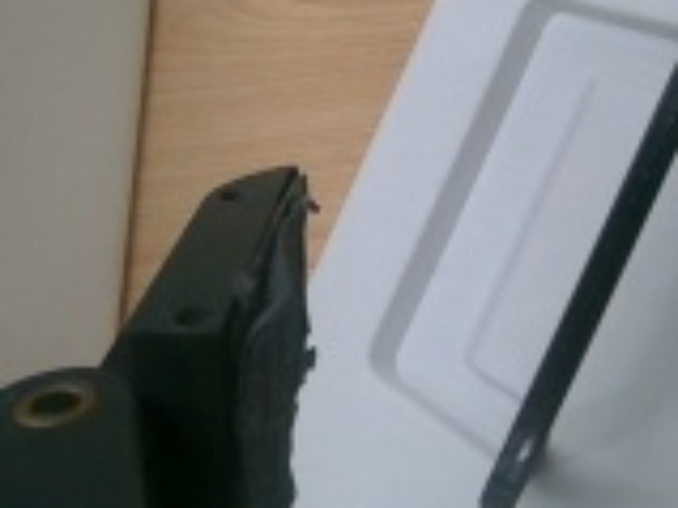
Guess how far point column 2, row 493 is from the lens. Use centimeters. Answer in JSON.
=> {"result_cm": 6.4}
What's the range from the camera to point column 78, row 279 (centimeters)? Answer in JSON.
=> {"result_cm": 36.5}
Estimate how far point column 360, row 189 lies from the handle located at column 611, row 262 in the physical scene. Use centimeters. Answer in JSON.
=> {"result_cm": 11.2}
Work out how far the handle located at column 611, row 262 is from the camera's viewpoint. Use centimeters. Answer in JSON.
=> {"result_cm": 16.6}
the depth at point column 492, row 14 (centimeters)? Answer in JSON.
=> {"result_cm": 24.6}
